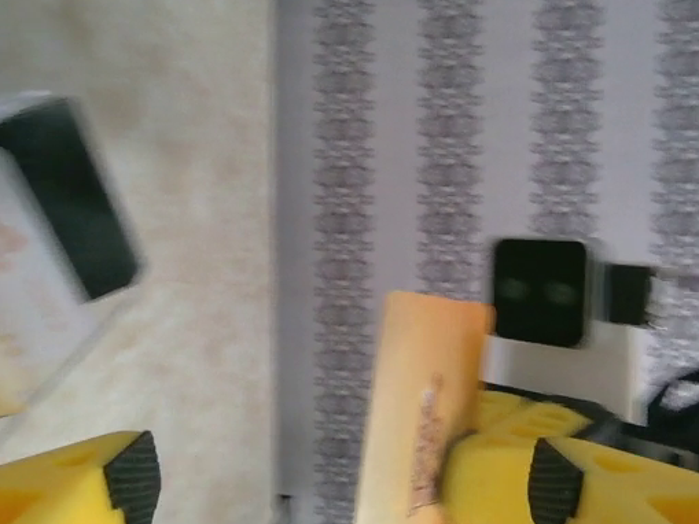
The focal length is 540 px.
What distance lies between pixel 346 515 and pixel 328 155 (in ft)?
1.552

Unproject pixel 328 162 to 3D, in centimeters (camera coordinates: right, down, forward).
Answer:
(-2.6, -12.7, 69.2)

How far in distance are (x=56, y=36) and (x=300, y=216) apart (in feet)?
1.403

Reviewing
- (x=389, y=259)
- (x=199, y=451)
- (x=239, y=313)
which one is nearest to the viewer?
(x=199, y=451)

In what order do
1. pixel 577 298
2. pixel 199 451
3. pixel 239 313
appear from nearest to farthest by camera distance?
pixel 577 298 < pixel 199 451 < pixel 239 313

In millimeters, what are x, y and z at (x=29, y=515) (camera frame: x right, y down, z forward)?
(-38, 30, 62)

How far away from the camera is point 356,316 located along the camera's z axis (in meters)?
0.695

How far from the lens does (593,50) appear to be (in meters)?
0.627

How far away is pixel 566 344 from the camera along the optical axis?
0.200 meters

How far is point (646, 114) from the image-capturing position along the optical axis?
0.619 m

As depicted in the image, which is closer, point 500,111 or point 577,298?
point 577,298

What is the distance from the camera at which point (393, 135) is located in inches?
26.66

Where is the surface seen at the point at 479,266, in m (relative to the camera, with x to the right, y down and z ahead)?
(0.160, 0.006, 0.666)

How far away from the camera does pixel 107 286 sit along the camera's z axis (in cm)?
23.0

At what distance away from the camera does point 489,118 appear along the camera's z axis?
0.655m

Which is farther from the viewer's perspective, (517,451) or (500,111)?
(500,111)

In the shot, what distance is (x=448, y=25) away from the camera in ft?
2.156

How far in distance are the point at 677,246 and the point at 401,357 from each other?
2.050 ft

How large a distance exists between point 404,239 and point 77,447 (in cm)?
61.2

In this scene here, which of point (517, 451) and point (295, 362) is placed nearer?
point (517, 451)

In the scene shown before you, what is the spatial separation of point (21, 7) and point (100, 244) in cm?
14.0

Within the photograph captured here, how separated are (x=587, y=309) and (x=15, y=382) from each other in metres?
0.209

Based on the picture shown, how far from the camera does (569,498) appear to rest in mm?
79
